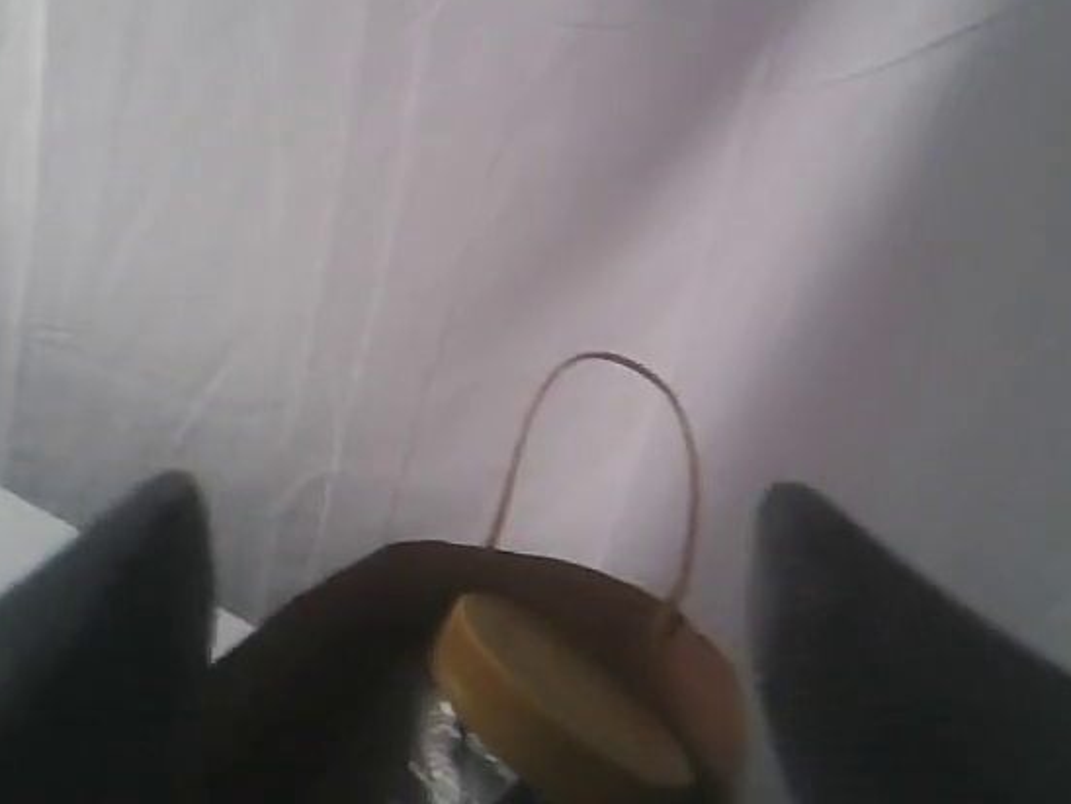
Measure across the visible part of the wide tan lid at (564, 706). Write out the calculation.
Real span ≈ 4.1 cm
Endpoints: (511, 766), (600, 667)
Span in the image = √((600 - 511)² + (766 - 667)²) = 133 px
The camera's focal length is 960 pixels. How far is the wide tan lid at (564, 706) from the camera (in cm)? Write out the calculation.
Distance = focal length · real span / span in the image = 960 · 4.1 / 133 = 29.6 cm
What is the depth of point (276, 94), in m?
0.698
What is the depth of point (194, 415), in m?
0.800
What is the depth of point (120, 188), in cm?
78.1
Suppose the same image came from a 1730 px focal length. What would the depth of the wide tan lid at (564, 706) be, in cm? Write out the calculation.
Distance = focal length · real span / span in the image = 1730 · 4.1 / 133 = 53.3 cm
